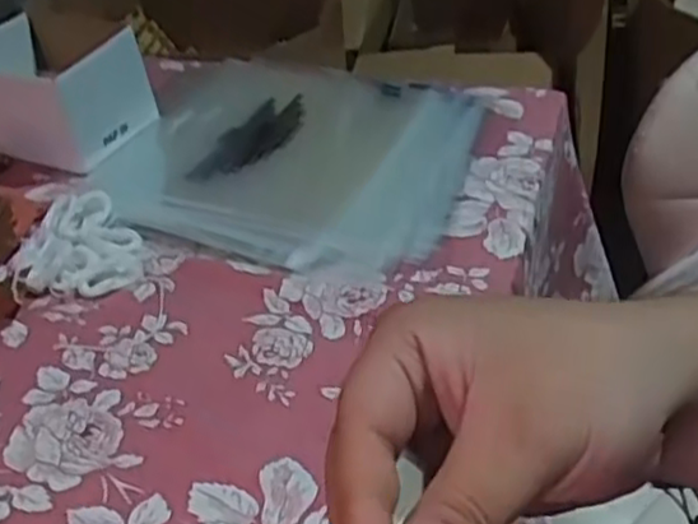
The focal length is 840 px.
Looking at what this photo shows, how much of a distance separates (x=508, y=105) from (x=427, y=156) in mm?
98

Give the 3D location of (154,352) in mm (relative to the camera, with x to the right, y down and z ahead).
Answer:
(-110, 51, 473)

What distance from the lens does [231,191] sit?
0.561 meters

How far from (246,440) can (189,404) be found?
0.135 ft

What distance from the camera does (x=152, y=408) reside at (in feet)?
1.439

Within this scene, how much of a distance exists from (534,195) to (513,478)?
343 millimetres

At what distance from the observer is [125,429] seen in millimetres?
432

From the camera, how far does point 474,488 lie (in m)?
0.243

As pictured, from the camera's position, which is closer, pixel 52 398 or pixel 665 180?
pixel 52 398

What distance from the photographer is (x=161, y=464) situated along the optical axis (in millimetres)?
411

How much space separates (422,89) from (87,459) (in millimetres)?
380

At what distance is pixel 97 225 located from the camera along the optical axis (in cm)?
55.4

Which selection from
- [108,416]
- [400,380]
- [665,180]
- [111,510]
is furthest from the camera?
[665,180]

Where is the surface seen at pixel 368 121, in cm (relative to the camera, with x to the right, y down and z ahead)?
(1.5, -10.4, 61.8)

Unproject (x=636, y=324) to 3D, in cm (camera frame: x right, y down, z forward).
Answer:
(9.6, 2.1, 27.9)

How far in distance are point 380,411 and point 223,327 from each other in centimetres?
23.8

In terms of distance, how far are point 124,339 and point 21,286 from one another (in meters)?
0.087

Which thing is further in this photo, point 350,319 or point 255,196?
point 255,196

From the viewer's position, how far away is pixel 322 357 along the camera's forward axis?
456mm

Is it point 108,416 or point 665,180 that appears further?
point 665,180

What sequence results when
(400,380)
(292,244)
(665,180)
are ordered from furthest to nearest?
(665,180)
(292,244)
(400,380)

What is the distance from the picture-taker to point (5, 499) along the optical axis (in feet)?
1.320

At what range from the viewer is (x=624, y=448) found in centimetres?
25.7
